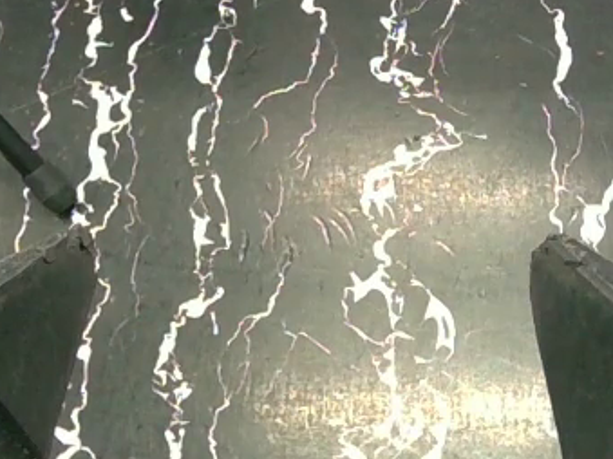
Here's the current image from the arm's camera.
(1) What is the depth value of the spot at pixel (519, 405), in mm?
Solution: 349 mm.
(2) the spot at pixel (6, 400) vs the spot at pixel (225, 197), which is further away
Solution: The spot at pixel (225, 197).
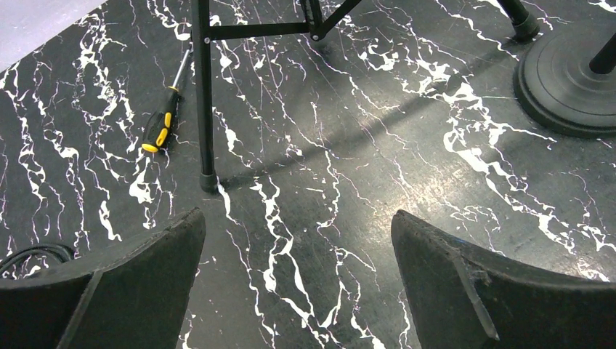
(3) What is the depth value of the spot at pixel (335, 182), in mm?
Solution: 312 mm.
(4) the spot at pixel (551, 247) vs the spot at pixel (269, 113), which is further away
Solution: The spot at pixel (269, 113).
